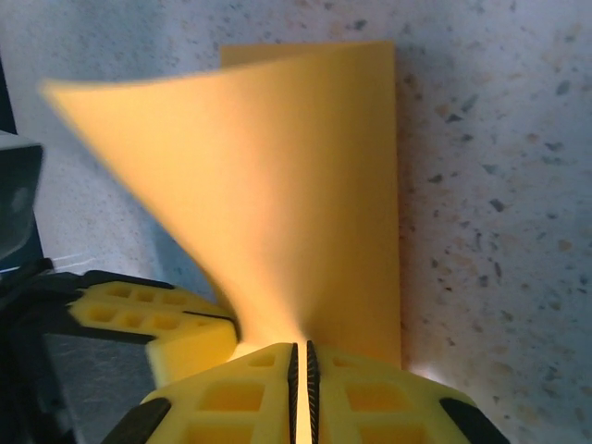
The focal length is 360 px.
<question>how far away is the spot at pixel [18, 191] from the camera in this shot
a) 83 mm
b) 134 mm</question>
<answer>b) 134 mm</answer>
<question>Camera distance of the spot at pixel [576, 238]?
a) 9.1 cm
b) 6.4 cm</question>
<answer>b) 6.4 cm</answer>
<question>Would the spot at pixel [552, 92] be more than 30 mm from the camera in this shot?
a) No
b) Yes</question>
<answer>b) Yes</answer>
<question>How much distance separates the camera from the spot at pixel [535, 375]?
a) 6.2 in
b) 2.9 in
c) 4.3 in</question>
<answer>b) 2.9 in</answer>
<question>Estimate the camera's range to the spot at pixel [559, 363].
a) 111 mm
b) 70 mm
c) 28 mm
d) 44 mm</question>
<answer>b) 70 mm</answer>
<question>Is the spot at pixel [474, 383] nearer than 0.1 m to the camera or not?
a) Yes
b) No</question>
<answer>a) Yes</answer>
